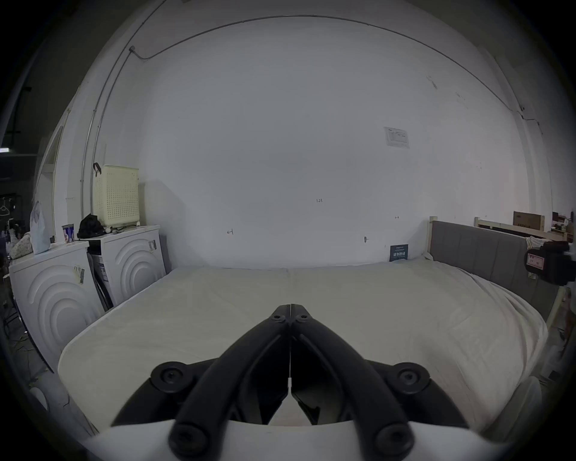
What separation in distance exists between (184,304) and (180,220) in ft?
2.657

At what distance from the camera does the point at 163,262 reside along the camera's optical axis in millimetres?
1125

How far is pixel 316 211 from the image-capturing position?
3.793ft

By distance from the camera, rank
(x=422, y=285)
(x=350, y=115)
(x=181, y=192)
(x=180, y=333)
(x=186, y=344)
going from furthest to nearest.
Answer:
(x=181, y=192) → (x=350, y=115) → (x=422, y=285) → (x=180, y=333) → (x=186, y=344)

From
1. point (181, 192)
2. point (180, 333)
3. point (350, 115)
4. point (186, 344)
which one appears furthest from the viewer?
point (181, 192)

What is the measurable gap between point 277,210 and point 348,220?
500mm

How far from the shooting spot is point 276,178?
1.135 meters

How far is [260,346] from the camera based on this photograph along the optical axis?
6.6 centimetres

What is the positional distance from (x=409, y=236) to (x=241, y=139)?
58.91 inches

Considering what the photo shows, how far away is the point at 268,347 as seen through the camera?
0.068 meters

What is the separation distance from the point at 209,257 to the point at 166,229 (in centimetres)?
48.5

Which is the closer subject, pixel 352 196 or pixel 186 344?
pixel 186 344

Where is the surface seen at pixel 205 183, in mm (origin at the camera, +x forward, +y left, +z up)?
(1157, 620, 359)

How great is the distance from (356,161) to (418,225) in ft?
2.407

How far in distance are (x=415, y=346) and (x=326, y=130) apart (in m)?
1.300

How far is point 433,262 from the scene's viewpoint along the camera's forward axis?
94.1cm

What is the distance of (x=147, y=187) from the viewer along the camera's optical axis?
1178 millimetres

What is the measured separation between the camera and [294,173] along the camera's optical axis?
1.126 meters

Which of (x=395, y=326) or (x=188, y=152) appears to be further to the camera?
(x=188, y=152)

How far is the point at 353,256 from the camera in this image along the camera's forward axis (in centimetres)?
118.9

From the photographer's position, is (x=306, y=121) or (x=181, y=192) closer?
(x=306, y=121)

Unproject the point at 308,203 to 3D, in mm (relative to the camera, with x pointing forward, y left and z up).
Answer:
(1150, -138, 192)

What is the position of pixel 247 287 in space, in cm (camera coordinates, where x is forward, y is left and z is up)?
(85.0, 21.5, -29.7)
